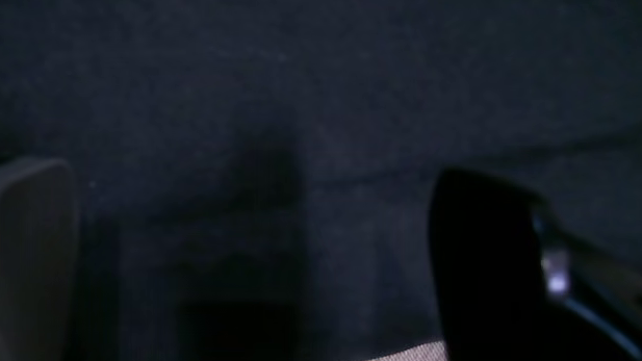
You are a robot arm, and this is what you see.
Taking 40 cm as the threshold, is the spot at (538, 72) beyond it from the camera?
No
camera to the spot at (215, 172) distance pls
16.9 cm
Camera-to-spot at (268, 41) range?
17.5 cm
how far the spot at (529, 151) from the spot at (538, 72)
2.5 cm
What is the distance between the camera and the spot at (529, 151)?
19.7 cm
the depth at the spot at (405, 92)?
18.6 cm
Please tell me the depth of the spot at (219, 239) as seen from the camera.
16.8 cm
